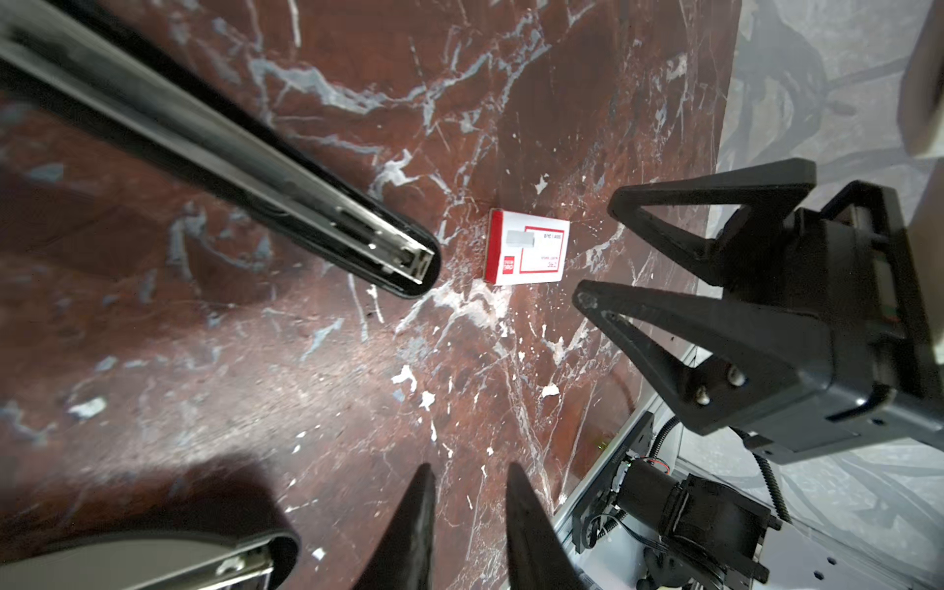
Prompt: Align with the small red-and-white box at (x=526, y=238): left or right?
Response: Right.

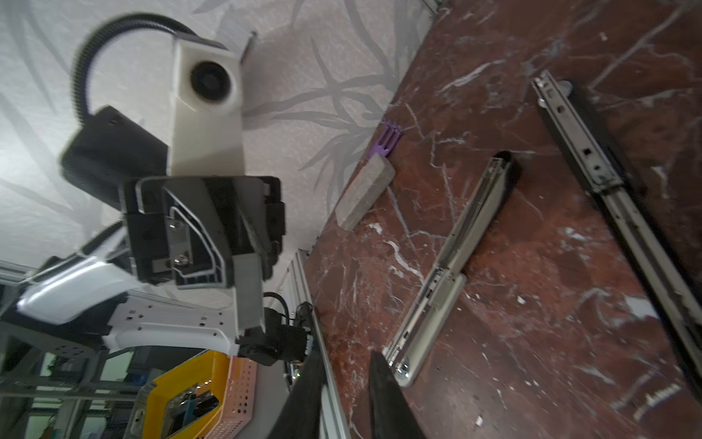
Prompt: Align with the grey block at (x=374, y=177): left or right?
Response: Right.

